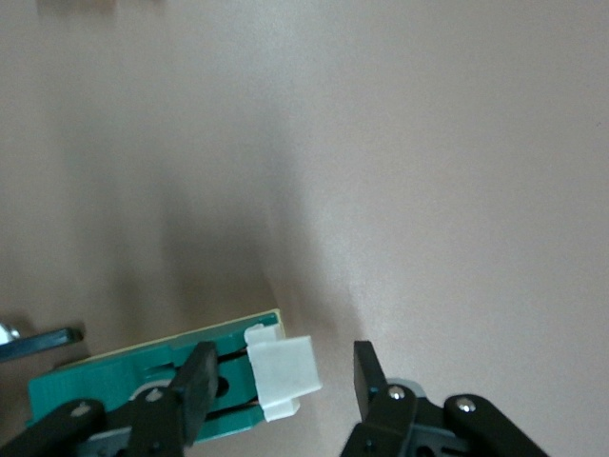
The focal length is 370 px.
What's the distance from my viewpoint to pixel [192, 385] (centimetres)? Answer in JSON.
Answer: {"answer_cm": 12.8}
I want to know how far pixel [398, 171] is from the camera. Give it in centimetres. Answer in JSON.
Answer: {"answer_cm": 21.7}
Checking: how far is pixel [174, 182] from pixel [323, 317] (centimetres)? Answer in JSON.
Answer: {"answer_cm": 11.4}
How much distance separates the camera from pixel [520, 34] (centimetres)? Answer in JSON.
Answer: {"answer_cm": 23.2}
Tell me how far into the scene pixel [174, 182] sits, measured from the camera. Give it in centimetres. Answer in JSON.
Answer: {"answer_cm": 21.0}
